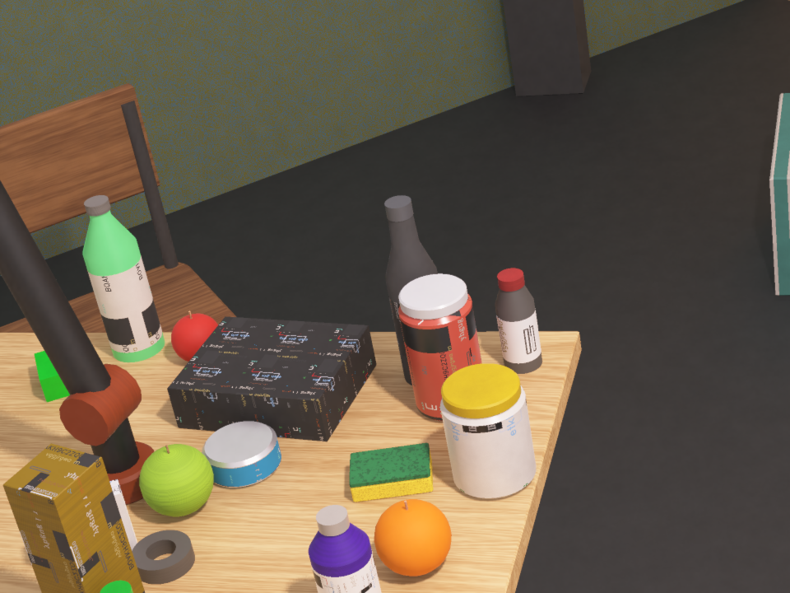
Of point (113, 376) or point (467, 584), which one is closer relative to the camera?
point (467, 584)

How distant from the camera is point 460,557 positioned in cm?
160.6

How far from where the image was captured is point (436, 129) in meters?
4.673

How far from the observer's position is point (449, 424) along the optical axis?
1.644 metres

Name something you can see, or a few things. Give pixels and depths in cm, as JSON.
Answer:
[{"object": "can", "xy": [243, 454], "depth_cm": 176.0}, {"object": "box", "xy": [274, 376], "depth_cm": 184.2}]

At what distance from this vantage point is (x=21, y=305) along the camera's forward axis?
168.3 centimetres

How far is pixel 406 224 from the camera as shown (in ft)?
5.855

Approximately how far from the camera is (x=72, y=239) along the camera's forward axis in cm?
438.6

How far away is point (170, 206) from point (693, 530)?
80.04 inches

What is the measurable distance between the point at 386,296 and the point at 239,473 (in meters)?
2.160

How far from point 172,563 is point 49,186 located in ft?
5.058

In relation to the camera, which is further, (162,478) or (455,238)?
(455,238)

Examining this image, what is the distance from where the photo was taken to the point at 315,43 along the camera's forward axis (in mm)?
4490

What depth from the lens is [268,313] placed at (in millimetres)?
3924

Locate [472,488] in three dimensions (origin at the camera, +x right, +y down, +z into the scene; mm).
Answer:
(81, 200, 1671)

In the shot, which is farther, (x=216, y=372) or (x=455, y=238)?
(x=455, y=238)

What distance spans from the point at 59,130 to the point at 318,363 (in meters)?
1.335

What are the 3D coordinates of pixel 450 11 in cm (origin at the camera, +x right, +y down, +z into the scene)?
(16.1, -82.4, 465.0)
